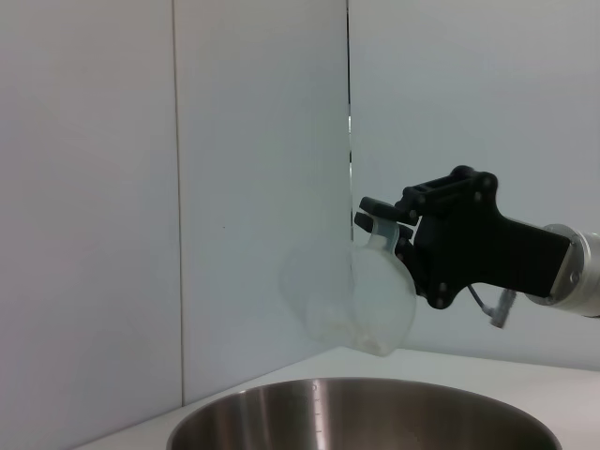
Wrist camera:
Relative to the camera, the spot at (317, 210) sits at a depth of 91.0 cm.
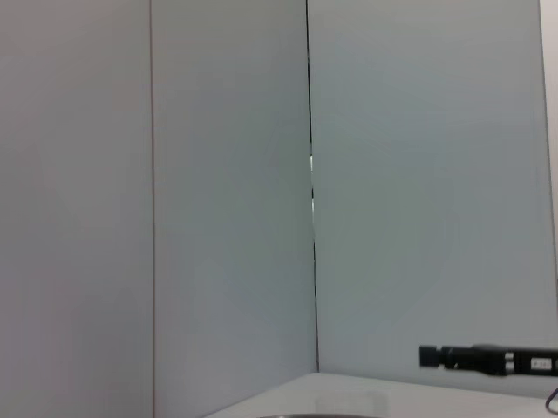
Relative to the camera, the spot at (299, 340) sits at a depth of 93.9 cm.
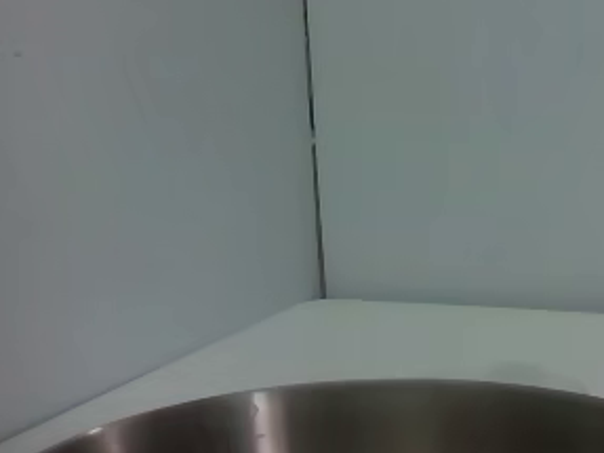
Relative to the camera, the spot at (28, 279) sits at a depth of 71.5 cm.
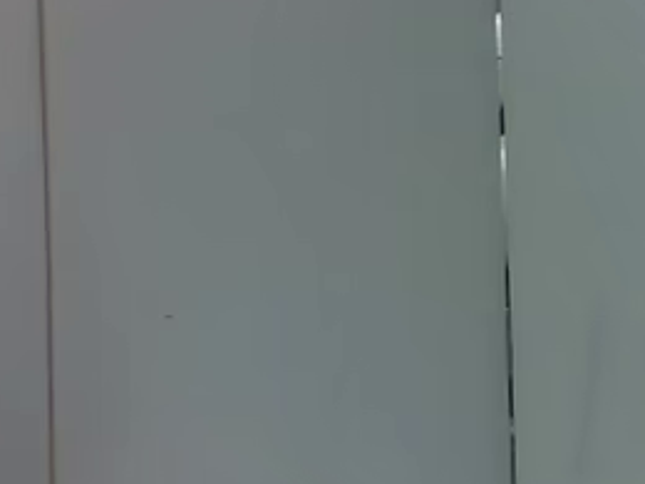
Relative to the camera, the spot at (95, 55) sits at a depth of 69.7 cm.
